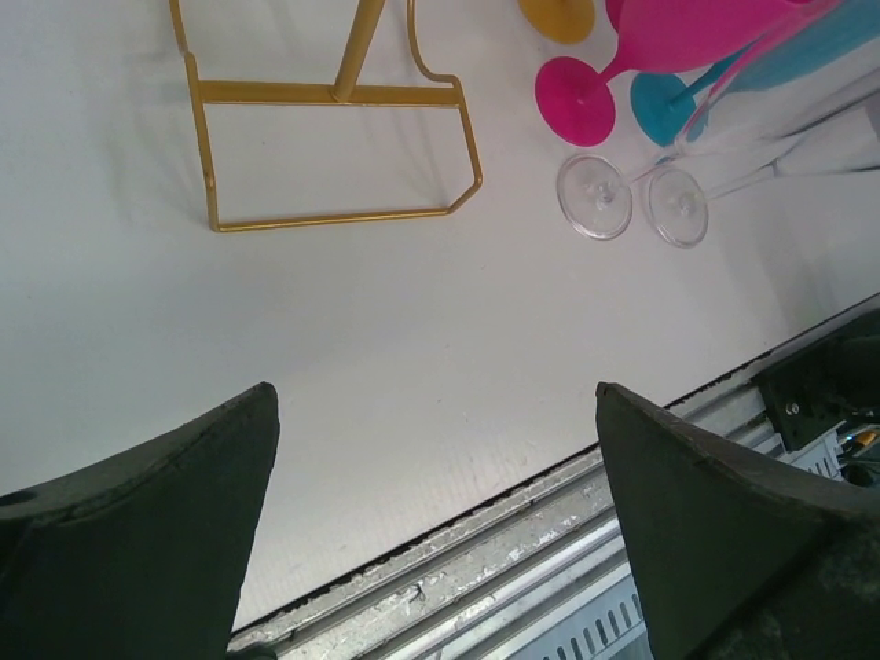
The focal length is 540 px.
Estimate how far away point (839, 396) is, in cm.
45.8
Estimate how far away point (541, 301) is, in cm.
37.6
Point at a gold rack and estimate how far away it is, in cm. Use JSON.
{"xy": [206, 92], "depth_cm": 26.3}
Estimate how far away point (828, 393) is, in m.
0.462
